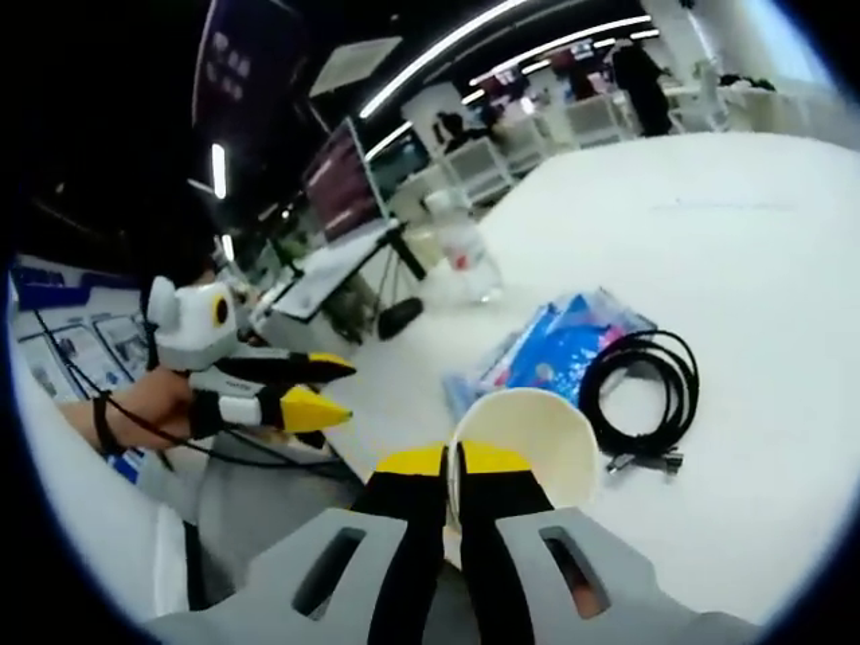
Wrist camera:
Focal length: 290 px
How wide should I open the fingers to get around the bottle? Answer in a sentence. Measured across, the bottle comes to 5.7 centimeters.
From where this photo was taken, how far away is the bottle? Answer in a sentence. The photo places the bottle at a depth of 37.3 centimeters.
